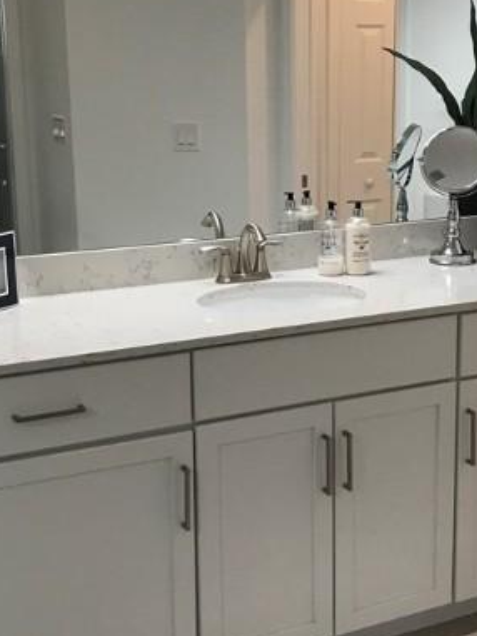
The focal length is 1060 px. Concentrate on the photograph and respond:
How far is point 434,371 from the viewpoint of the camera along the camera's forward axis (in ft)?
7.57

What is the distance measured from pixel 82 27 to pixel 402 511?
130 cm

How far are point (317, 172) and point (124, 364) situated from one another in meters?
0.93

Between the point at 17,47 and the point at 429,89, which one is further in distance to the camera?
the point at 429,89

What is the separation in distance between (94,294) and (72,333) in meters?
0.35

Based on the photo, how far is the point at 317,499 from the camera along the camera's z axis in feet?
7.36

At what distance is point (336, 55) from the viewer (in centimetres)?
268

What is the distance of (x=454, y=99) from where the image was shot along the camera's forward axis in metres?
2.81

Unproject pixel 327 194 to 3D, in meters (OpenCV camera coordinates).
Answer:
(0.23, -0.32, 2.72)

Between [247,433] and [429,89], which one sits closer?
[247,433]

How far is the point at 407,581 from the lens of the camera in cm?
239

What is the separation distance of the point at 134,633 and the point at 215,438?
417 millimetres

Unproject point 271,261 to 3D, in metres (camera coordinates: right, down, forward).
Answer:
(0.08, -0.14, 2.67)

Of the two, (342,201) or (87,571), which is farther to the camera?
(342,201)

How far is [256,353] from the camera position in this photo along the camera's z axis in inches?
83.0

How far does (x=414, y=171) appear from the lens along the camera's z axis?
2.82m

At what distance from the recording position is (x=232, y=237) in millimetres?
2615

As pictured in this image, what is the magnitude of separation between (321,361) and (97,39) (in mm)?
905

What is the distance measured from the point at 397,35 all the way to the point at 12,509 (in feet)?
5.18

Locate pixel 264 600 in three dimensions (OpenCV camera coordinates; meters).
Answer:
(0.05, 0.59, 2.23)

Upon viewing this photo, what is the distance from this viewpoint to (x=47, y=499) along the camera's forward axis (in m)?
1.99
